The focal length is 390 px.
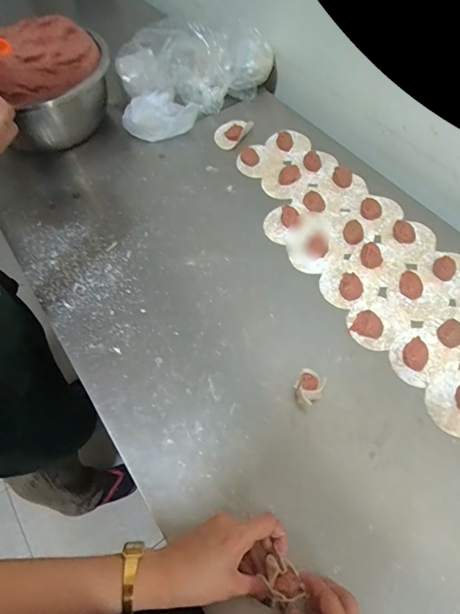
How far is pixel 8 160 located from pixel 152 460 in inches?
22.16

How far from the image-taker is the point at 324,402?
49.8 centimetres

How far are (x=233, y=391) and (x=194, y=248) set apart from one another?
0.245 m

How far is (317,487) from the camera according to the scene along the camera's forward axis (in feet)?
1.468

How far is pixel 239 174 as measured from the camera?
27.86 inches

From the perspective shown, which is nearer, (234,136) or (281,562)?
(281,562)

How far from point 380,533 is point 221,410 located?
220mm

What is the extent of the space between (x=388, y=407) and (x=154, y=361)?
0.311m

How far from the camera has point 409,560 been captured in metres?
0.410

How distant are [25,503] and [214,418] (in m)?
1.018

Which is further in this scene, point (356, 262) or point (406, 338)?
point (356, 262)

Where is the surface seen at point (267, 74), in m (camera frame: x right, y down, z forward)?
(0.076, -0.469, 0.793)

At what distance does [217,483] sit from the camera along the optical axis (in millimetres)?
459

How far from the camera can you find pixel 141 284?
0.601m

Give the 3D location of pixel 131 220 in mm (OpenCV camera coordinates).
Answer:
(-167, -146, 666)

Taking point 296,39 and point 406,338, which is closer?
point 406,338

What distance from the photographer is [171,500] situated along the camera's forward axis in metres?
0.447

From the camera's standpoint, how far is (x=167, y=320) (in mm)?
568

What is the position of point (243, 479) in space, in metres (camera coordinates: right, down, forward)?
(0.016, 0.201, 0.459)

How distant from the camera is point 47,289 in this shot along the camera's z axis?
0.610m

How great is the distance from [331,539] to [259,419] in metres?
0.148

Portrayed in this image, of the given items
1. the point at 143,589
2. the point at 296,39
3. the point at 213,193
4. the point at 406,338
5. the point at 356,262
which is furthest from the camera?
the point at 296,39

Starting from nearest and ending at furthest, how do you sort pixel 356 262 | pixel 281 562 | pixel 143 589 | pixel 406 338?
1. pixel 143 589
2. pixel 281 562
3. pixel 406 338
4. pixel 356 262
